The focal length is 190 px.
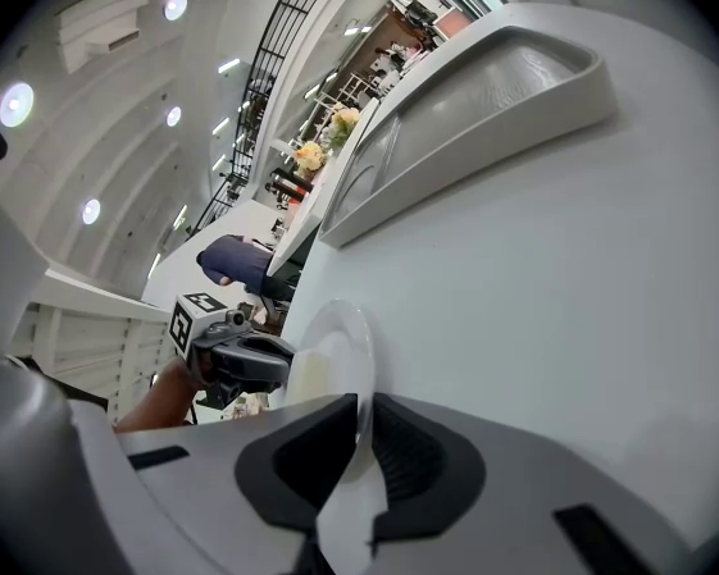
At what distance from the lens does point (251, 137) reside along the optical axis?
4.33 meters

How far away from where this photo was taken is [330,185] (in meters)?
0.51

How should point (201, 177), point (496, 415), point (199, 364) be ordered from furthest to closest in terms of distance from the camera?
point (201, 177)
point (199, 364)
point (496, 415)

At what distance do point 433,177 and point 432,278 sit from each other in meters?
0.07

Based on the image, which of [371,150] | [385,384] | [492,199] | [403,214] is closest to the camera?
[492,199]

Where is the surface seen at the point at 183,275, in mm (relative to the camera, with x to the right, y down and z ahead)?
(-3725, -297, 3284)

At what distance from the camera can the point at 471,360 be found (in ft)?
0.25

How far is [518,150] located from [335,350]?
0.637 feet

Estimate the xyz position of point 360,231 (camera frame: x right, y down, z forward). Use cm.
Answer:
(0.1, -6.1, 20.4)

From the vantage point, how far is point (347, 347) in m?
0.15

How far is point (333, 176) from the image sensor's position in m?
0.52

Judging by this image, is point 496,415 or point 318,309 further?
point 318,309

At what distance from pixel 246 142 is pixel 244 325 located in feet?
21.97

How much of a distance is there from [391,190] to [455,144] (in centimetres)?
5.9

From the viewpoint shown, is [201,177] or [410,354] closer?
[410,354]

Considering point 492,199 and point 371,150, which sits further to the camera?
point 371,150

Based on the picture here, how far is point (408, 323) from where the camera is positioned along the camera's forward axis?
0.382 feet

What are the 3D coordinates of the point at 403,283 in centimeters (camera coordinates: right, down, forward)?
(3.1, -0.3, 13.3)

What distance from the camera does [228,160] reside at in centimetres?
458.3

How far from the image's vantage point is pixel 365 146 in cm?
30.2

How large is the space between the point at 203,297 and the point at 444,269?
31.8 cm

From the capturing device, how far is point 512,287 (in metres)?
0.07

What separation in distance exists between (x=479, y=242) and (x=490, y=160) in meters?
0.05
